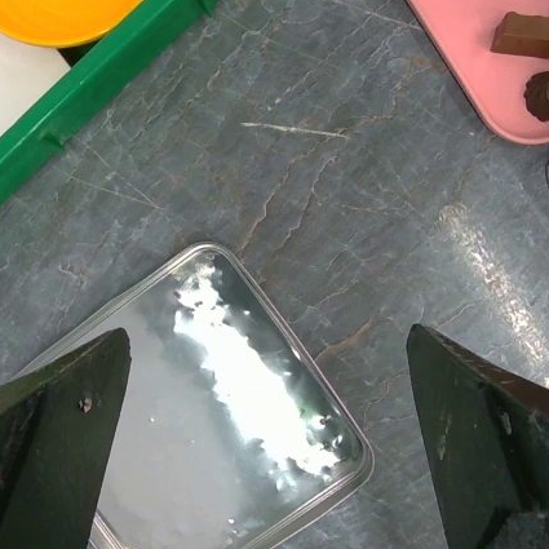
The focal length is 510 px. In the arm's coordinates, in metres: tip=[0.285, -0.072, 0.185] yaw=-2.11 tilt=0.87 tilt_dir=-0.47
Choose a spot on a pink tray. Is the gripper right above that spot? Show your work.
Pink tray: at (460, 1)
Where the gripper would land: (295, 302)
Gap right in the picture ≈ 0.101 m
Gap up in the picture ≈ 0.183 m
Picture right, in the arm's axes = (cos(yaw), sin(yaw)) = (cos(-2.11), sin(-2.11)) = (-0.513, -0.858)
Picture up, in the arm's axes = (-sin(yaw), cos(yaw)) = (0.858, -0.513)
Move = gap right * picture right + gap up * picture up = 0.101 * (-0.513, -0.858) + 0.183 * (0.858, -0.513) = (0.105, -0.181) m
Goal = tip + move = (0.285, -0.072) + (0.105, -0.181) = (0.390, -0.253) m
Length of the move = sqrt(0.105^2 + (-0.181)^2) = 0.209 m
Lined up (within 0.02 m)? 0.209 >= 0.02, so no
